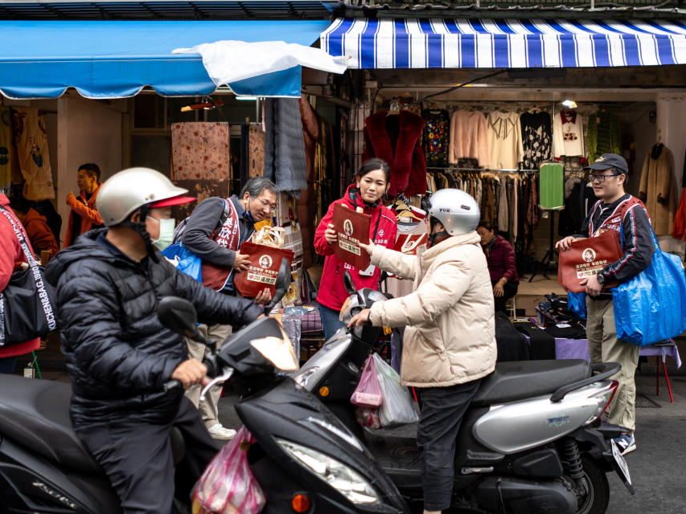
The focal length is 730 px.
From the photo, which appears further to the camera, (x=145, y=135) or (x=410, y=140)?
(x=145, y=135)

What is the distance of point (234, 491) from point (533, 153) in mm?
8519

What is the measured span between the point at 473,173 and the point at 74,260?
826cm

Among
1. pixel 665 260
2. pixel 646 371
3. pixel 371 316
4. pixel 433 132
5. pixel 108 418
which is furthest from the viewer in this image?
pixel 433 132

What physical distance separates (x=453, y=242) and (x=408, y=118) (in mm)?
4692

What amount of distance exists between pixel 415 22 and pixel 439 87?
77.1 inches

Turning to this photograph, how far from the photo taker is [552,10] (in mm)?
7570

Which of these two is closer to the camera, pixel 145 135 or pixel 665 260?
pixel 665 260

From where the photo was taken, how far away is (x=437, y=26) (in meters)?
7.17

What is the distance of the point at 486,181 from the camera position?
34.4 ft

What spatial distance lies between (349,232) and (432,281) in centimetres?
145

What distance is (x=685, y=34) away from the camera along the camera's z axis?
6.70 meters

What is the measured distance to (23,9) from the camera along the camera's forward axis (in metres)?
8.41

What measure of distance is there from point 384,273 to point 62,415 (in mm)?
2765

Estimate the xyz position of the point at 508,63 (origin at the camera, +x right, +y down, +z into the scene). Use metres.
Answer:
(1.45, -1.70, 6.38)

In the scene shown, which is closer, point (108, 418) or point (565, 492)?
point (108, 418)

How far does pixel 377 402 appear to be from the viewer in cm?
417

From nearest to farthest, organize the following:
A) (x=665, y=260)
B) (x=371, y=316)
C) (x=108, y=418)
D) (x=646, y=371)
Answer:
1. (x=108, y=418)
2. (x=371, y=316)
3. (x=665, y=260)
4. (x=646, y=371)

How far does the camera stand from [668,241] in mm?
9987

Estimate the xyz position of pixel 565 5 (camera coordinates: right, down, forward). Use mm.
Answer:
(2647, -2996, 8653)

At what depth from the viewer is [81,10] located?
8350 millimetres

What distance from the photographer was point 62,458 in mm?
3015

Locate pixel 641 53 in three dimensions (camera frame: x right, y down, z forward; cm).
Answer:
(265, -181, 646)
